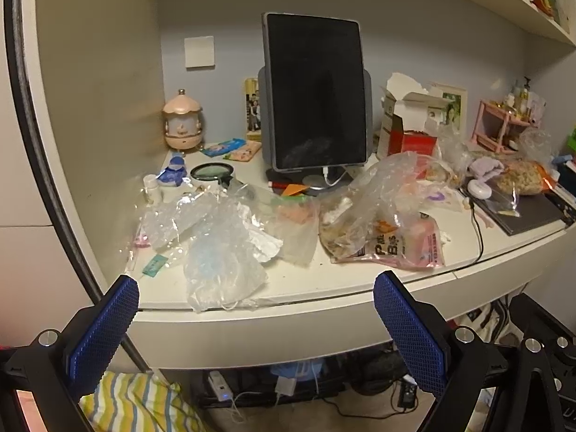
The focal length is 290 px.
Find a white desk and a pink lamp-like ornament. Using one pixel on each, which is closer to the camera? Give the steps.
White desk: at (352, 280), depth: about 41.7 cm
Pink lamp-like ornament: at (183, 120), depth: about 75.5 cm
Depths: 41.7 < 75.5
Closer: white desk
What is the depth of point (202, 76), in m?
0.783
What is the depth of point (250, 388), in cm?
77.3
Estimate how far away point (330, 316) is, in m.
0.405
